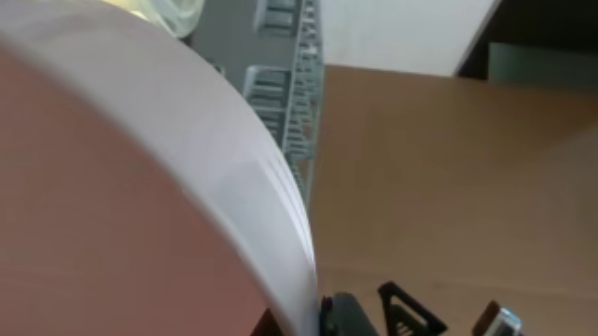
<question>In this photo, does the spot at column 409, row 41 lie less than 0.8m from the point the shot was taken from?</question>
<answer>No</answer>
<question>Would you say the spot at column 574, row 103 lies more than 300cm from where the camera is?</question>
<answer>No</answer>
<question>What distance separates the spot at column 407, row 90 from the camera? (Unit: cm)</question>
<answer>Somewhere near 121.4cm.</answer>
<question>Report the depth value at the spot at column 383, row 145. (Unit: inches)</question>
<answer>Approximately 47.3in.</answer>
